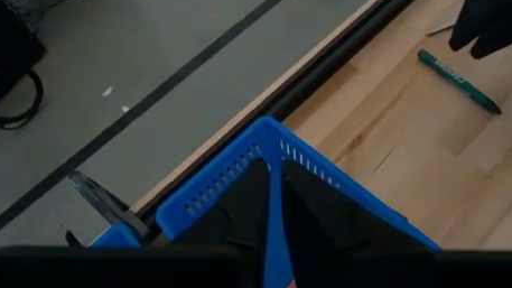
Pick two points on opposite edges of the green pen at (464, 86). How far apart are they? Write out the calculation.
True size ≈ 8.8 cm
Edge pixels: (418, 52), (500, 114)
Apparent size = sqrt((500 - 418)^2 + (114 - 52)^2) = 103 px
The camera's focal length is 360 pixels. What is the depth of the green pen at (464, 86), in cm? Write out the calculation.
Distance = focal length * true size / apparent size = 360 * 8.8 / 103 = 30.8 cm
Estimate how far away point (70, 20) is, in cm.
216.4
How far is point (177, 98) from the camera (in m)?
1.581
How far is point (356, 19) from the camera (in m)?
0.368
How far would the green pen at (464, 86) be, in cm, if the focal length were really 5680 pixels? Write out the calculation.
Distance = focal length * true size / apparent size = 5680 * 8.8 / 103 = 485.3 cm
